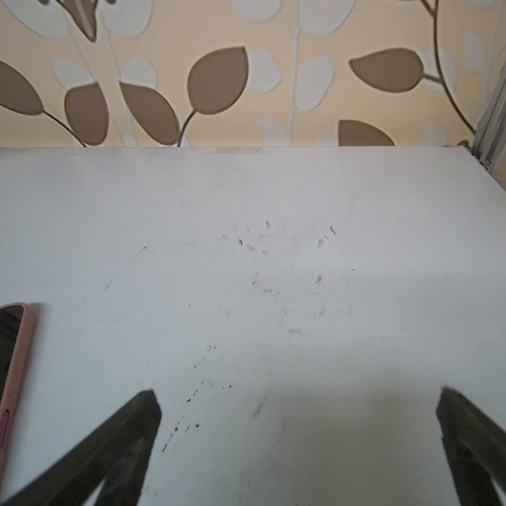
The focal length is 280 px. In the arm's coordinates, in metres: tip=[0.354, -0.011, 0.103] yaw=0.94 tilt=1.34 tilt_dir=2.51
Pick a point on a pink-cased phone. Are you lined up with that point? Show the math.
Pink-cased phone: pixel (18, 359)
Spot straight below the gripper: (296, 486)
Error right in the picture ≈ -0.199 m
Error up in the picture ≈ 0.066 m
Picture right, in the arm's axes = (cos(yaw), sin(yaw)) = (cos(0.94), sin(0.94)) = (0.590, 0.808)
Picture up, in the arm's axes = (-sin(yaw), cos(yaw)) = (-0.808, 0.590)
Move = error right · picture right + error up · picture up = -0.199 · (0.590, 0.808) + 0.066 · (-0.808, 0.590) = (-0.171, -0.122) m
New position = tip + move = (0.354, -0.011) + (-0.171, -0.122) = (0.183, -0.133) m
Distance to move = √((-0.171)² + (-0.122)²) = 0.210 m
Lined up (within 0.02 m)? 0.210 ≥ 0.02, so no
